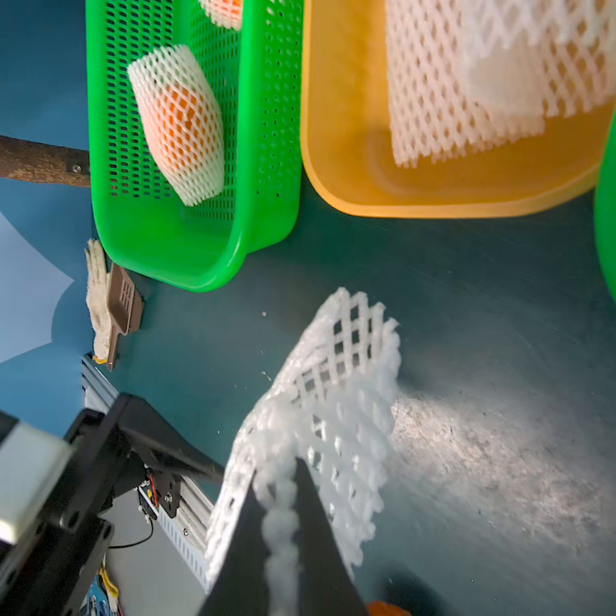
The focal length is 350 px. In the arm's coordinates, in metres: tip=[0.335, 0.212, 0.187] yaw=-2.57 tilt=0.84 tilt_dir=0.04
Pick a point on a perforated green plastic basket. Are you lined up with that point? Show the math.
Perforated green plastic basket: pixel (140, 234)
Going straight down, the gripper lands at: (324, 454)
Offset right in the image: about -0.326 m
Offset up in the image: about 0.086 m
Image right, in the arm's axes = (cos(yaw), sin(yaw)) = (cos(-2.57), sin(-2.57)) = (-0.841, -0.541)
Image up, in the arm's axes = (-sin(yaw), cos(yaw)) = (0.541, -0.841)
Move = offset right * image right + offset up * image up = -0.326 * (-0.841, -0.541) + 0.086 * (0.541, -0.841) = (0.321, 0.104) m
Goal = tip + move = (0.335, 0.212) + (0.321, 0.104) = (0.656, 0.316) m
Distance to move = sqrt(0.321^2 + 0.104^2) = 0.337 m
Lined up (within 0.02 m)? 0.337 >= 0.02, so no
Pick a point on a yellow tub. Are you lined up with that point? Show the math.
Yellow tub: pixel (342, 31)
Going straight down, the gripper lands at: (324, 454)
Offset right in the image: about -0.070 m (measured in the arm's xy plane; from this camera angle, the point appears right of the landing spot)
Offset up in the image: about 0.197 m
Image right, in the arm's axes = (cos(yaw), sin(yaw)) = (cos(-2.57), sin(-2.57)) = (-0.841, -0.541)
Image up, in the arm's axes = (-sin(yaw), cos(yaw)) = (0.541, -0.841)
Move = offset right * image right + offset up * image up = -0.070 * (-0.841, -0.541) + 0.197 * (0.541, -0.841) = (0.165, -0.128) m
Goal = tip + move = (0.335, 0.212) + (0.165, -0.128) = (0.500, 0.084) m
Distance to move = sqrt(0.165^2 + (-0.128)^2) = 0.209 m
Lined up (within 0.02 m)? 0.209 >= 0.02, so no
